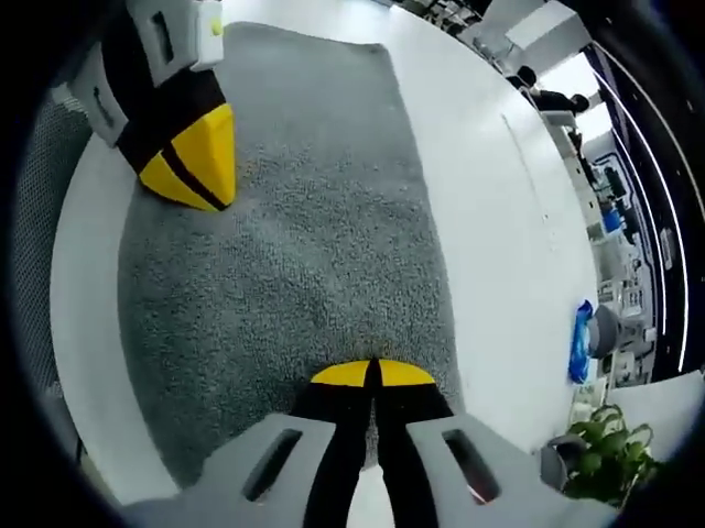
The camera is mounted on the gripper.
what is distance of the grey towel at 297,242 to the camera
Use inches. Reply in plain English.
The grey towel at 297,242 sits about 4.4 inches away.

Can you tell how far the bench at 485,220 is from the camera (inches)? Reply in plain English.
The bench at 485,220 sits about 8.1 inches away.

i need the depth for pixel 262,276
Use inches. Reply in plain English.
Pixel 262,276 sits about 4.0 inches away.

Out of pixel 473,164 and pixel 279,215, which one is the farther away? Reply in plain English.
pixel 473,164

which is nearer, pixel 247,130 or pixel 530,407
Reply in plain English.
Pixel 247,130 is in front.

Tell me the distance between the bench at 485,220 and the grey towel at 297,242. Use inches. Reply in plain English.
The distance is about 7.1 inches.

